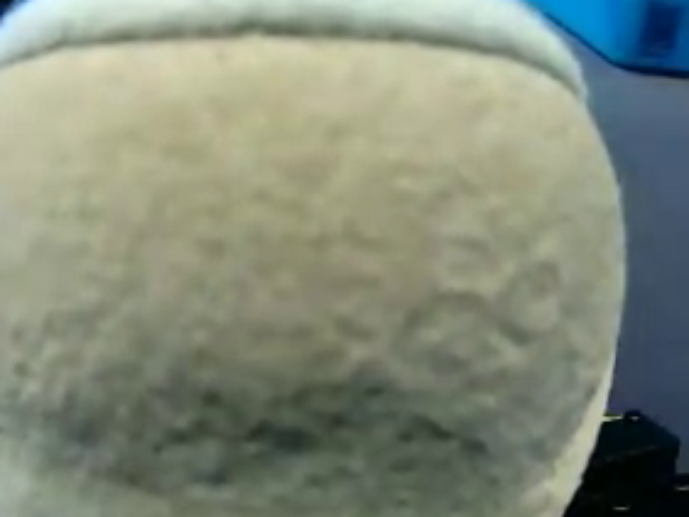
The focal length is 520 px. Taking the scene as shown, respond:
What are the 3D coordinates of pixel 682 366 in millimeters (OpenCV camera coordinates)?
(116, 40, 147)

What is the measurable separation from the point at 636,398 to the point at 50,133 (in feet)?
0.54

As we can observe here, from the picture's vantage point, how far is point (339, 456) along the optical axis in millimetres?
46

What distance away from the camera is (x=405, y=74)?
44 millimetres

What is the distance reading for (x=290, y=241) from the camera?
0.04 metres

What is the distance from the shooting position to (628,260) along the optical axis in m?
0.19

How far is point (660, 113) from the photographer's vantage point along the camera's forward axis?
290 mm

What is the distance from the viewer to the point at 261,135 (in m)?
0.04

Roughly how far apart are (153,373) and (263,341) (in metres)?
0.01

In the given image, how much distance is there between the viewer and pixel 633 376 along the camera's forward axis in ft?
0.48

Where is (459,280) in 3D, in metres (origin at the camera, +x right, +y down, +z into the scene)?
(0.010, 0.002, 0.045)

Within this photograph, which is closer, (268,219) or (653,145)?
(268,219)

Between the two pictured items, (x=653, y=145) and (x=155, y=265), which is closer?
(x=155, y=265)

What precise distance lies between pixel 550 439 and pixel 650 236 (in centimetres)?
18.4

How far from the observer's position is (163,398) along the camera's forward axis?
0.138 feet

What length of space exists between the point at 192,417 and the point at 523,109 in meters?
0.04

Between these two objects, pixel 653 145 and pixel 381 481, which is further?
pixel 653 145

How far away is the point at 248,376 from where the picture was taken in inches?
1.66

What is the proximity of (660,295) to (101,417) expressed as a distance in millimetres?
194

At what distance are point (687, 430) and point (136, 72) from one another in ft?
0.56

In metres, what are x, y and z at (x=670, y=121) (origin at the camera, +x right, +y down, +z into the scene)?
(0.219, -0.084, 0.284)
